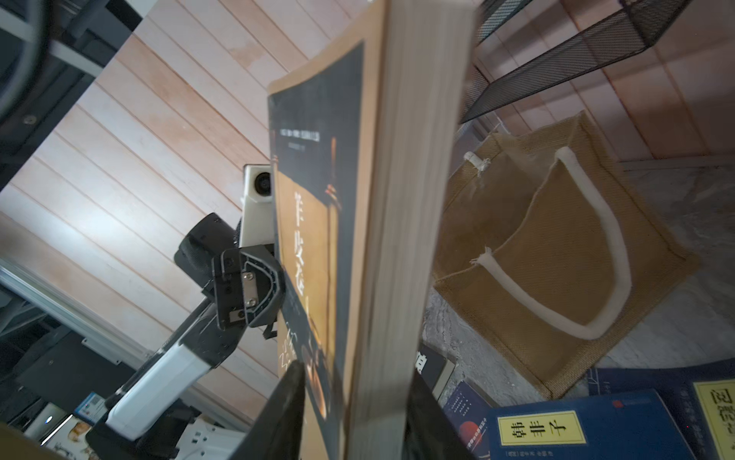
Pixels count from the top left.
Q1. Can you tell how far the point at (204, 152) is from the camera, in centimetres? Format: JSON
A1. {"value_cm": 63.8}

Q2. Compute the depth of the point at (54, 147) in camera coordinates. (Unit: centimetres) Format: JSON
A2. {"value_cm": 58.8}

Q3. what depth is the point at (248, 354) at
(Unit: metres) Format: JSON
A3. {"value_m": 0.726}

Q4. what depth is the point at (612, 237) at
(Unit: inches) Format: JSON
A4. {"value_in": 11.2}

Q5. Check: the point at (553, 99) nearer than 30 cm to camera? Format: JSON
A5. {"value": false}

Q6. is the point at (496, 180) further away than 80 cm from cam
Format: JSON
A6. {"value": false}

